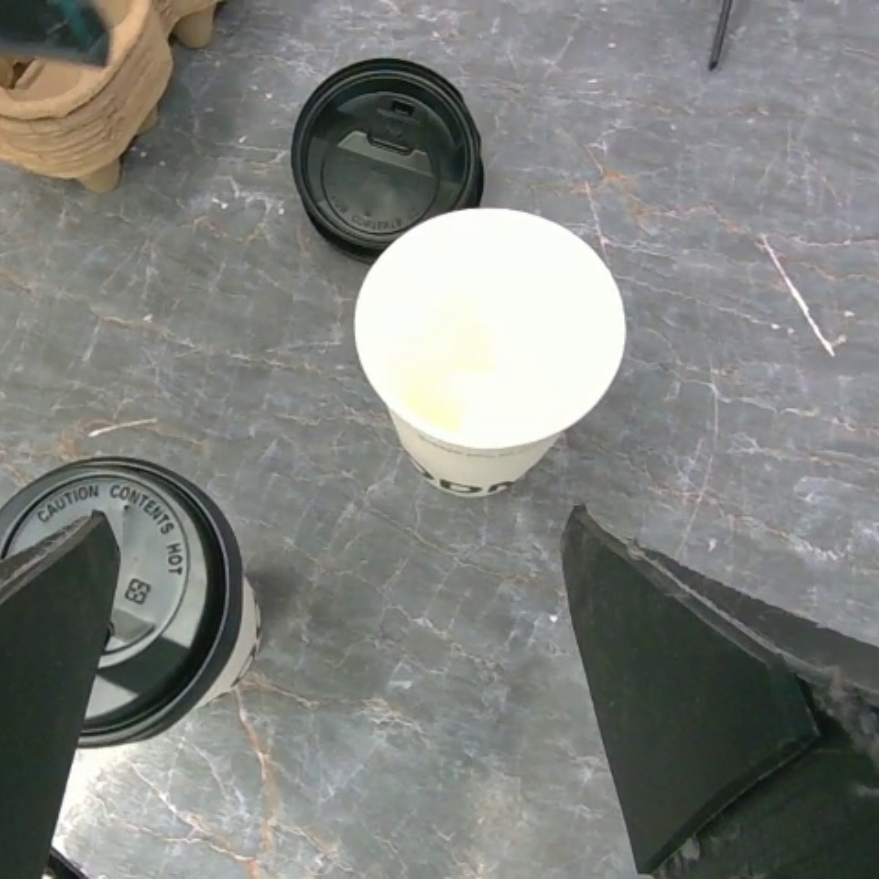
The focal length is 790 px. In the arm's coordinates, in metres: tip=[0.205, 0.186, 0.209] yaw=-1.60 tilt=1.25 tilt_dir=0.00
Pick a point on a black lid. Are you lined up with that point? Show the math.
Black lid: at (385, 141)
Spot straight below the gripper: (387, 650)
Offset right in the picture: about 0.005 m
Offset up in the picture: about 0.251 m
Picture right, in the arm's axes = (cos(yaw), sin(yaw)) = (cos(-1.60), sin(-1.60)) = (-0.029, -1.000)
Picture up, in the arm's axes = (-sin(yaw), cos(yaw)) = (1.000, -0.029)
Move = offset right * picture right + offset up * picture up = 0.005 * (-0.029, -1.000) + 0.251 * (1.000, -0.029) = (0.251, -0.012) m
Goal = tip + move = (0.205, 0.186) + (0.251, -0.012) = (0.456, 0.174) m
Length of the move = sqrt(0.251^2 + (-0.012)^2) = 0.251 m
Lined up (within 0.02 m)? 0.251 >= 0.02, so no
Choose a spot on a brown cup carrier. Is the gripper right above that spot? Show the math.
Brown cup carrier: at (39, 114)
Spot straight below the gripper: (387, 650)
Offset right in the picture: about -0.147 m
Offset up in the picture: about 0.224 m
Picture right, in the arm's axes = (cos(yaw), sin(yaw)) = (cos(-1.60), sin(-1.60)) = (-0.029, -1.000)
Picture up, in the arm's axes = (-sin(yaw), cos(yaw)) = (1.000, -0.029)
Move = offset right * picture right + offset up * picture up = -0.147 * (-0.029, -1.000) + 0.224 * (1.000, -0.029) = (0.228, 0.141) m
Goal = tip + move = (0.205, 0.186) + (0.228, 0.141) = (0.433, 0.327) m
Length of the move = sqrt(0.228^2 + 0.141^2) = 0.268 m
Lined up (within 0.02 m)? 0.268 >= 0.02, so no
